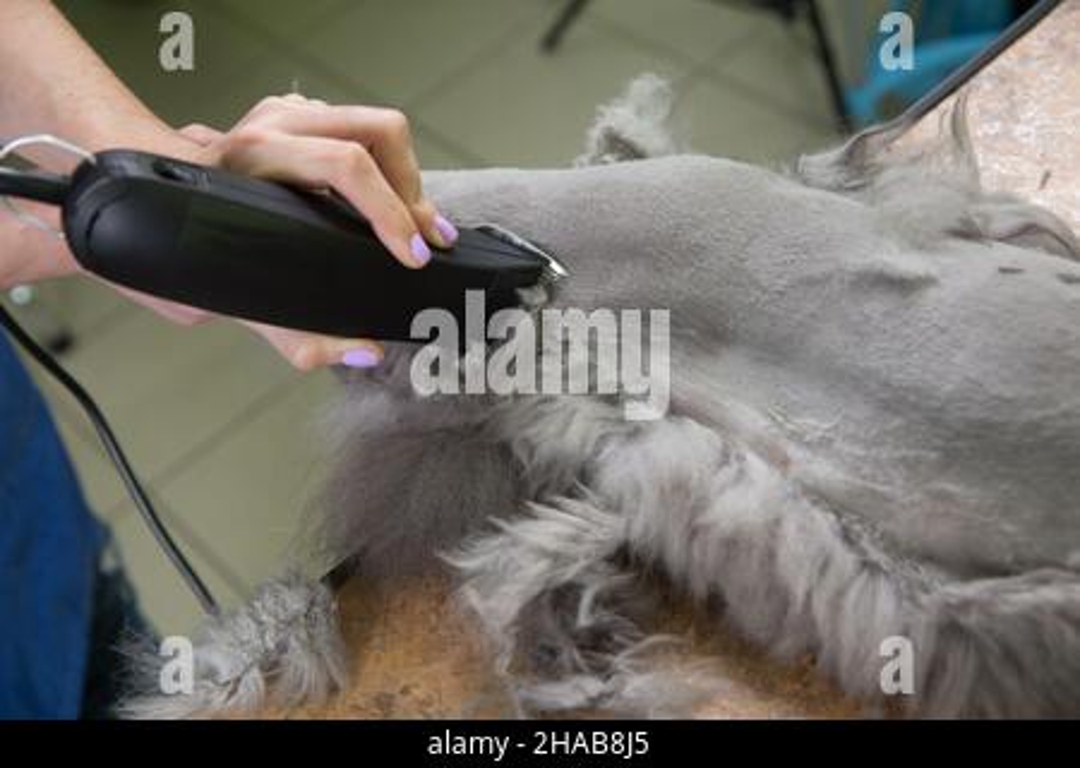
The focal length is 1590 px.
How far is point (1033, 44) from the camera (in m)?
0.778
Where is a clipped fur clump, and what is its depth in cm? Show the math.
Pixel: (253, 658)
Endpoints: (121, 711), (337, 625)
Size in the image = √((337 − 121)² + (711 − 625)²) = 232 px
Physical size ≈ 8.5 cm
Depth = focal length × physical size ÷ size in the image = 1590 × 8.5 ÷ 232 = 58.3 cm
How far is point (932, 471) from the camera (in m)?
0.538
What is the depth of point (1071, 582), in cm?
52.2
